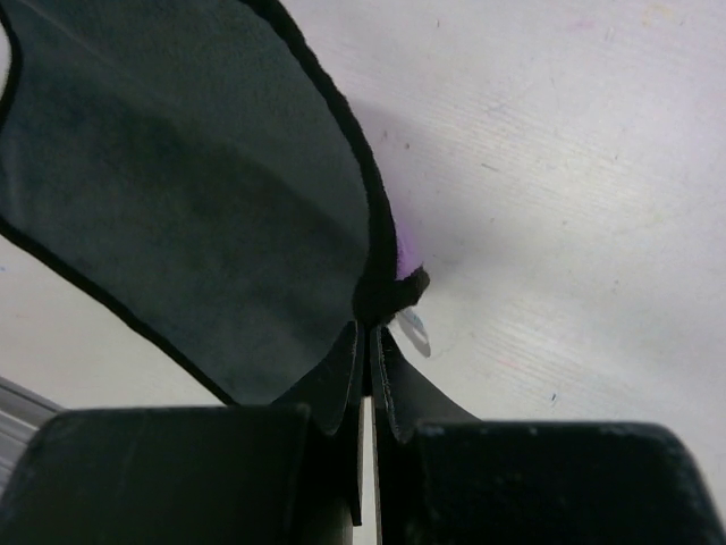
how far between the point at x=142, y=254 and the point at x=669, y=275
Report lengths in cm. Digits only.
32.2
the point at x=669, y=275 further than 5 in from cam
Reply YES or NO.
YES
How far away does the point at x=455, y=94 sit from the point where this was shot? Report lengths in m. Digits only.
0.246
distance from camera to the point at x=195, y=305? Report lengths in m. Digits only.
0.296
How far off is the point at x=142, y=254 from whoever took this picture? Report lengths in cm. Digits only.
29.6
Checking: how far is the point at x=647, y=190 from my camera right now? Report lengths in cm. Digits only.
23.8
